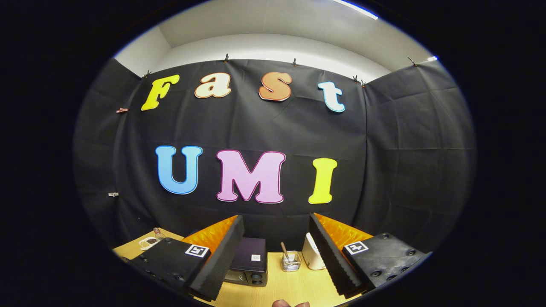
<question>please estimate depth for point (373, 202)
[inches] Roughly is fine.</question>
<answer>Approx. 27 in.</answer>
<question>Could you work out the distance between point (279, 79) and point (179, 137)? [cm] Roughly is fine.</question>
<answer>Approx. 69 cm.</answer>
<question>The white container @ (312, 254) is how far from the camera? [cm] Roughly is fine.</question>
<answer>Approx. 42 cm.</answer>
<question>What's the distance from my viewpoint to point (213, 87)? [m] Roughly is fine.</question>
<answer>Approx. 0.65 m.</answer>
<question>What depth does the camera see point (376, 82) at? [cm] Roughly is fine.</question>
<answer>Approx. 68 cm.</answer>
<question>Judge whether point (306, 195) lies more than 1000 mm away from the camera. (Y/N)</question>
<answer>N.</answer>
